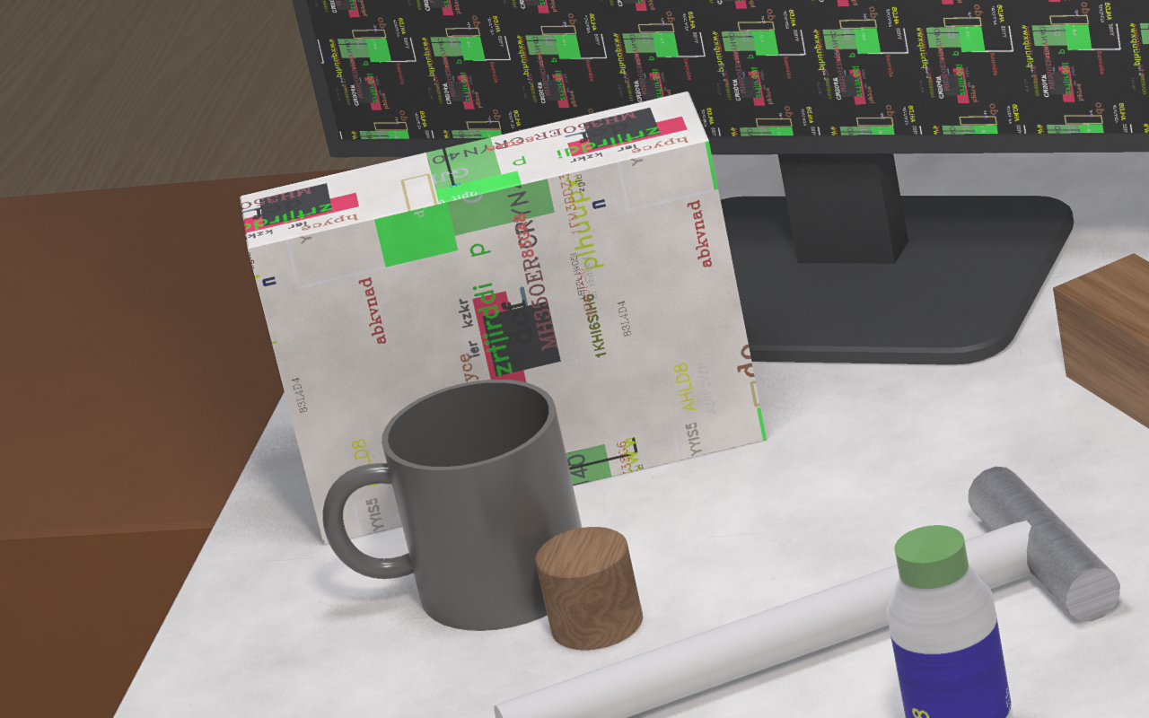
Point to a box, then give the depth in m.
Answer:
(512, 293), 1.947 m

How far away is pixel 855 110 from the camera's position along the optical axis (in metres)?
2.072

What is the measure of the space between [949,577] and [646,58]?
0.500 metres

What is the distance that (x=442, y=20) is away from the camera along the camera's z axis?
213.6 centimetres

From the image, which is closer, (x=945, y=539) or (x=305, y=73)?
(x=945, y=539)

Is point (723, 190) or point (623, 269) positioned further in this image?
point (723, 190)

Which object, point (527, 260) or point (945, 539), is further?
point (527, 260)

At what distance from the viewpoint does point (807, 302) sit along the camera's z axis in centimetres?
210.4

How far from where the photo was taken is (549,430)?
1873mm

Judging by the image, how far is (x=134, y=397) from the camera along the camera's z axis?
3.100 m

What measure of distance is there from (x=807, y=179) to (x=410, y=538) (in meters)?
0.349

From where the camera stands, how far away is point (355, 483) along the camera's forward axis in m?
1.892

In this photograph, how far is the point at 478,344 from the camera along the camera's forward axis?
6.421 ft

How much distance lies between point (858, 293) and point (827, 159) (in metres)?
0.073

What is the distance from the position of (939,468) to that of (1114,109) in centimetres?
21.4

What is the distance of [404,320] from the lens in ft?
6.385

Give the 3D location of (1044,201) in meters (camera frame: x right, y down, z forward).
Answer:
(0.254, -0.085, 2.154)

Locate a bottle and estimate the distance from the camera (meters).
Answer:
[945, 631], 1.688 meters

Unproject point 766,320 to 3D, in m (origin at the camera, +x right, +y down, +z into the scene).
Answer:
(0.101, -0.020, 2.095)
